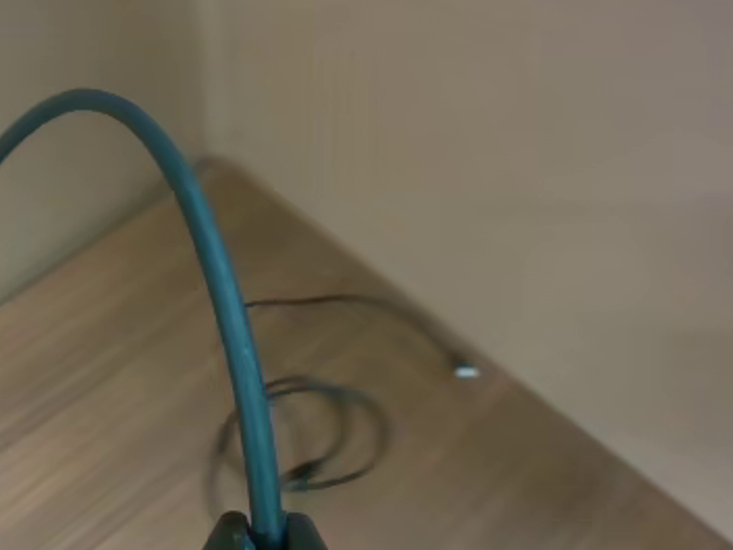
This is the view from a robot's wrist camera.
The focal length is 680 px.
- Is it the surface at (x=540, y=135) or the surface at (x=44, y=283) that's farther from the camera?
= surface at (x=44, y=283)
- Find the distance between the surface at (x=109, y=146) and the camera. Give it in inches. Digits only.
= 24.3
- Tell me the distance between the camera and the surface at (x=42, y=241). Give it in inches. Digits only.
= 24.2
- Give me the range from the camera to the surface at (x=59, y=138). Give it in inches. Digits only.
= 22.1
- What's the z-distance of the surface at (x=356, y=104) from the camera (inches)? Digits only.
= 21.8
